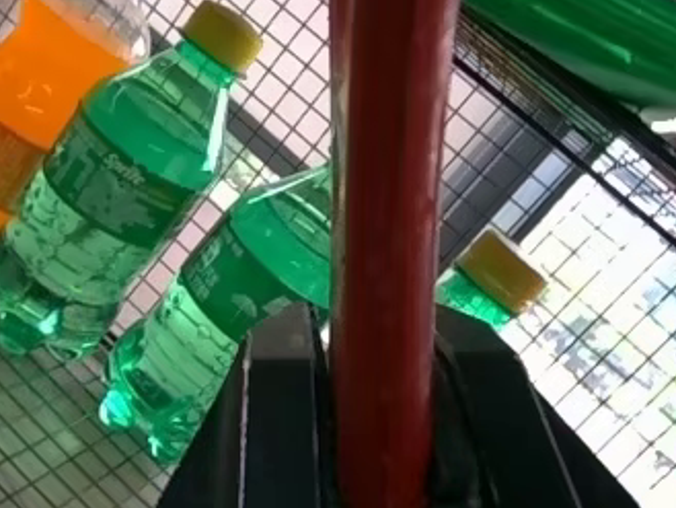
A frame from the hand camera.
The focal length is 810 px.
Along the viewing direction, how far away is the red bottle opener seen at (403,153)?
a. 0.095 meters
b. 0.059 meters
b
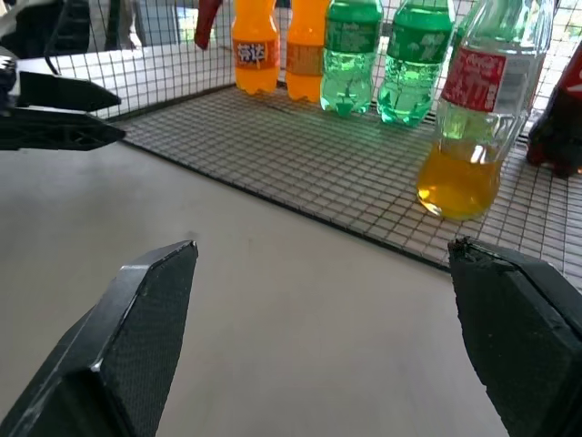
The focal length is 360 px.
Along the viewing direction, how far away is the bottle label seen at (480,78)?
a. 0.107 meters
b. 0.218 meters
b
